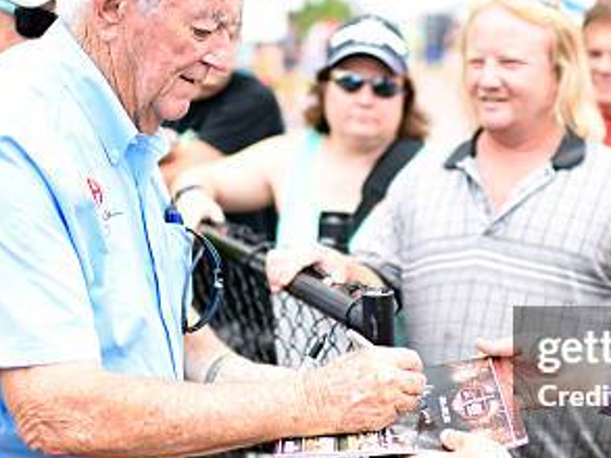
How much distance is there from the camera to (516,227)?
2754mm

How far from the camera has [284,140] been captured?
411 centimetres

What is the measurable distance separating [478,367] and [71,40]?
89cm

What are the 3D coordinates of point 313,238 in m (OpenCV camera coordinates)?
(0.03, 0.03, 3.68)

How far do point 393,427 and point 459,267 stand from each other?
3.09 feet

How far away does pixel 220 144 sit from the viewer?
16.1 ft

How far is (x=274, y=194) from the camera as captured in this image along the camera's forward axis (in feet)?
13.5

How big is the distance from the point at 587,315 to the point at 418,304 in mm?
424

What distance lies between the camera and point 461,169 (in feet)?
9.59

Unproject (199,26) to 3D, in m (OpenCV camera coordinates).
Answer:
(-0.18, -0.34, 1.93)

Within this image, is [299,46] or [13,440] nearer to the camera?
[13,440]

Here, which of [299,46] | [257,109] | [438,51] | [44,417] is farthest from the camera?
[438,51]

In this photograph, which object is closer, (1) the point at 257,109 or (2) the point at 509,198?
(2) the point at 509,198

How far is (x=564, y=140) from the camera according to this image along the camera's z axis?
2.92 meters

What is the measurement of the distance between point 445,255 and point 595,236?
0.37 metres

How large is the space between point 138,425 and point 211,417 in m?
0.11

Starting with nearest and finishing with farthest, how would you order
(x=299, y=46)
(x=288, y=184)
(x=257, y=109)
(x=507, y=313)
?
1. (x=507, y=313)
2. (x=288, y=184)
3. (x=257, y=109)
4. (x=299, y=46)

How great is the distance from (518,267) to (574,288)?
0.14 meters

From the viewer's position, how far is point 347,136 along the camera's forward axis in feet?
12.7

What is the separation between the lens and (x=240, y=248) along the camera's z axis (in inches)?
122

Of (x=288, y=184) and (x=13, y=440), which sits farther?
(x=288, y=184)

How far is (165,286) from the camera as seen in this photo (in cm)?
205

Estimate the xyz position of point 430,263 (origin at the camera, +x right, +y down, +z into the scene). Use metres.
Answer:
(0.31, 0.09, 2.85)
